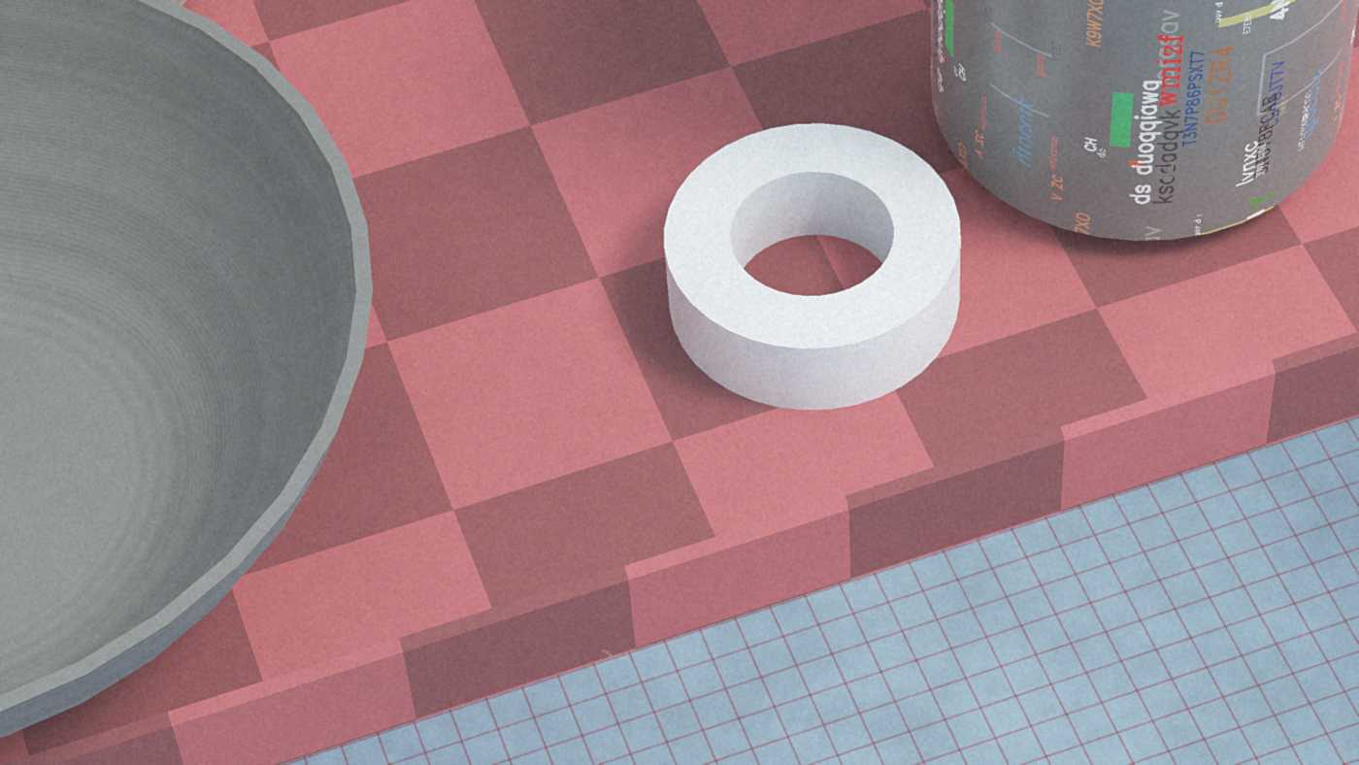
Checking: how far is the surface at (129,401) from my camera right now? Answer in cm.
~68.7 cm
Is the surface at (139,33) less than 100 cm from the camera? Reply YES or NO.
YES
Measure how far the surface at (90,174) and the surface at (594,644) are from each other. Answer in cm.
~13.9 cm
What's the camera's distance to the surface at (766,289)? Answer in cm.
~67.8 cm
Tell me the distance from the viewpoint to the surface at (52,267). Answer in cm.
~70.3 cm
